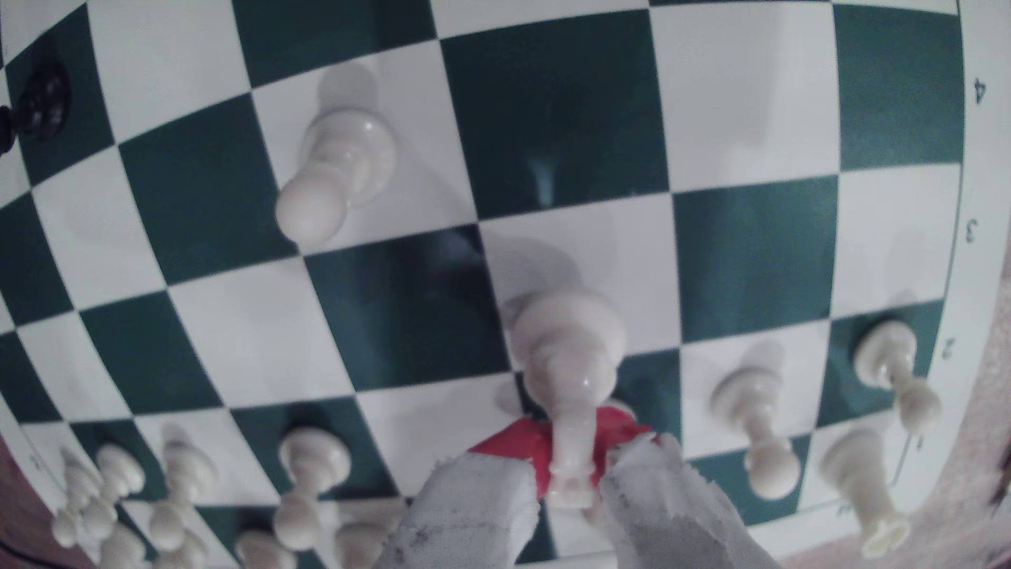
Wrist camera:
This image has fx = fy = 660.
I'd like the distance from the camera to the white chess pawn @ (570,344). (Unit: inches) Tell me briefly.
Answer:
I'd say 4.6 inches.
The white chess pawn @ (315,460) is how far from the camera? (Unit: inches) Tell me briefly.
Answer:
Close to 5.7 inches.
